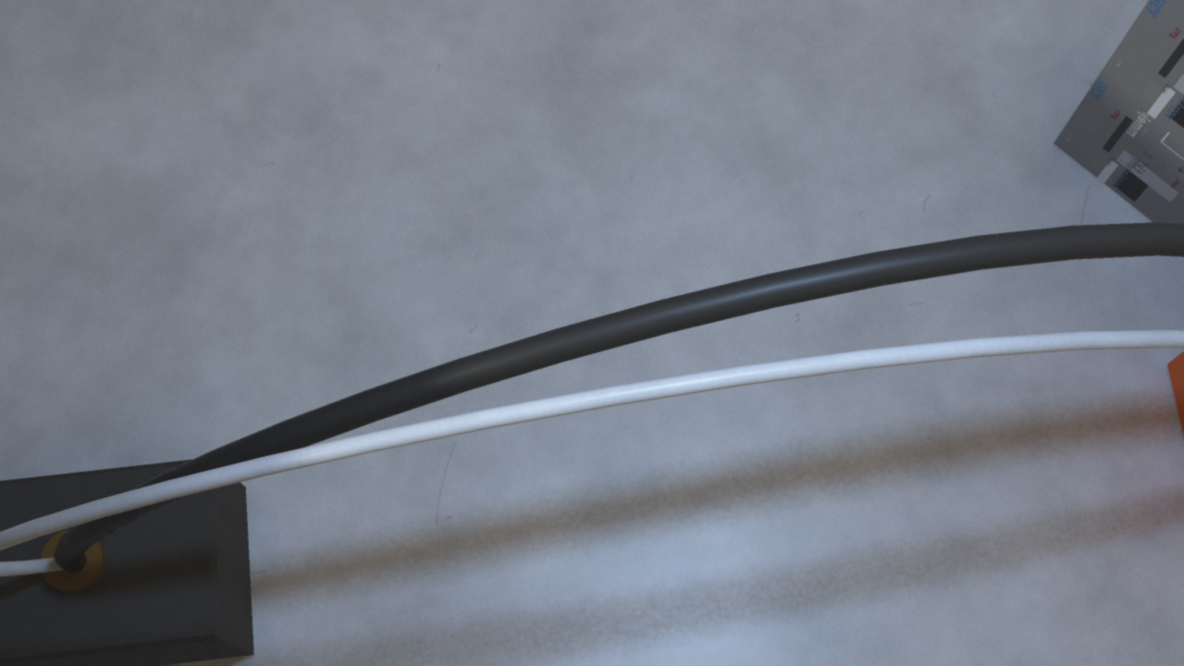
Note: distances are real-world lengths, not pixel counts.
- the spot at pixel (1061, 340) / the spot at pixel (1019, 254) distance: 2.7 cm
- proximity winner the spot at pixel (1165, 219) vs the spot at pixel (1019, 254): the spot at pixel (1019, 254)
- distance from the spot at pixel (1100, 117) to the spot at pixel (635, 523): 26.2 cm
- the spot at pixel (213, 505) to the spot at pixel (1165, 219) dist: 42.3 cm
